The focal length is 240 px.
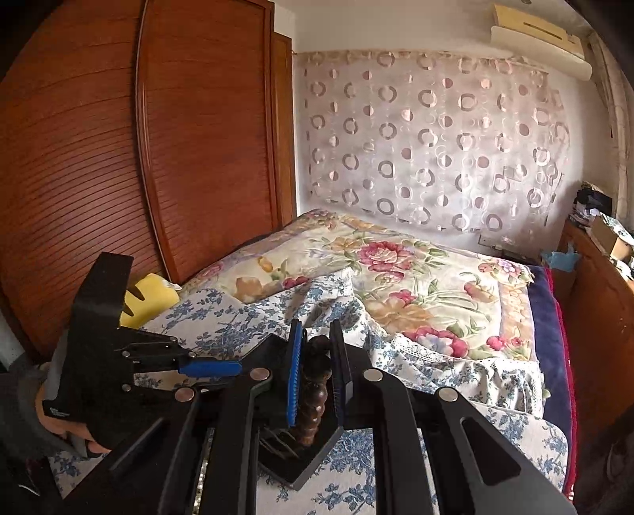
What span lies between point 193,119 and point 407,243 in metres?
1.165

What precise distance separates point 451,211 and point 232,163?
1.614 metres

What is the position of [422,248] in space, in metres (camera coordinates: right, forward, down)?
(0.542, 1.158, -0.096)

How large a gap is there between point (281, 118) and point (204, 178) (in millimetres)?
1294

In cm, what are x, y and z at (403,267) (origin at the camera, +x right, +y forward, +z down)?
(38.5, 102.5, 0.1)

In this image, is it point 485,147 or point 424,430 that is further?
point 485,147

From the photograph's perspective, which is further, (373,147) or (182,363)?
(373,147)

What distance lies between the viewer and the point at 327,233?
4.214 ft

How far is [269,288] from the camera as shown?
2.919ft

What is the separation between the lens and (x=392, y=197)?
1915mm

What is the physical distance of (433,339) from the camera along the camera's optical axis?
643mm

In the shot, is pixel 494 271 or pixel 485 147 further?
pixel 485 147

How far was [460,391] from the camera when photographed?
46.4cm

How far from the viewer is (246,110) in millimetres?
979

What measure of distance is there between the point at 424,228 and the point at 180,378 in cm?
200.1

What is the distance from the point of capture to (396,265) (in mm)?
1048

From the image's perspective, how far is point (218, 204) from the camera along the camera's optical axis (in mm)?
1034
